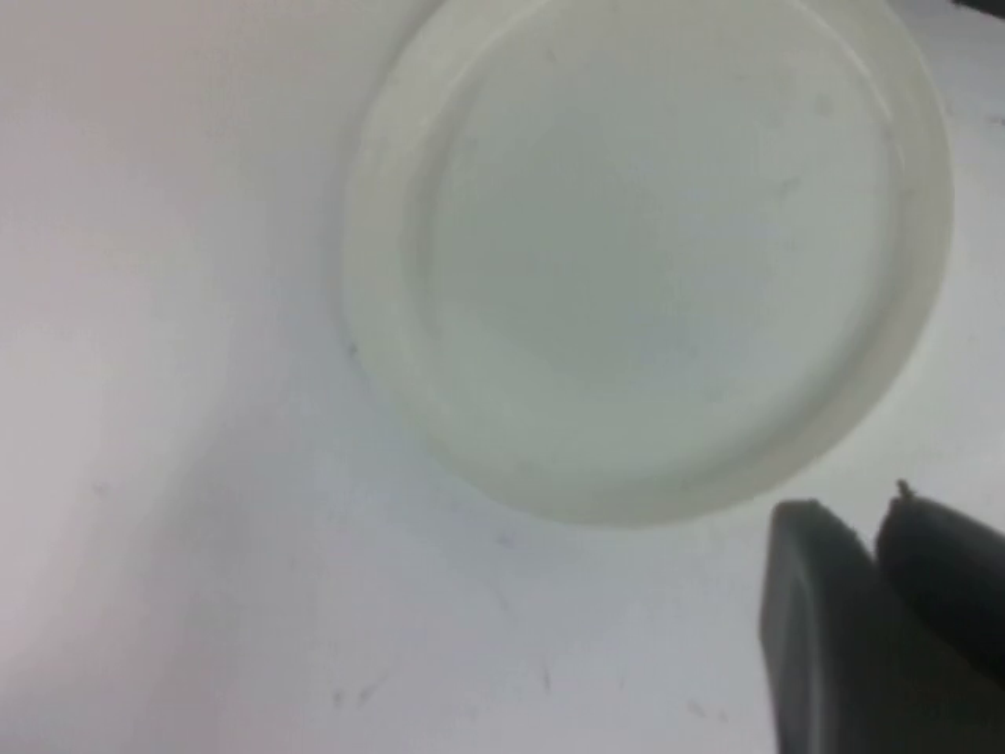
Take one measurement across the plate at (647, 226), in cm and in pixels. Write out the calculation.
Real size ~ 20.7 cm
Edge pixels: (343, 263), (944, 263)
Size in pixels = 944 - 343 = 601 px
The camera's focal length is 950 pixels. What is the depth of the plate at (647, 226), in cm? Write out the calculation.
Depth = focal length * real size / size in pixels = 950 * 20.7 / 601 = 32.7 cm
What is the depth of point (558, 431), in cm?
31.7
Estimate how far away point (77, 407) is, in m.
0.420
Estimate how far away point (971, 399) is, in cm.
26.8
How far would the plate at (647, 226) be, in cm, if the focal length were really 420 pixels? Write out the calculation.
Depth = focal length * real size / size in pixels = 420 * 20.7 / 601 = 14.5 cm
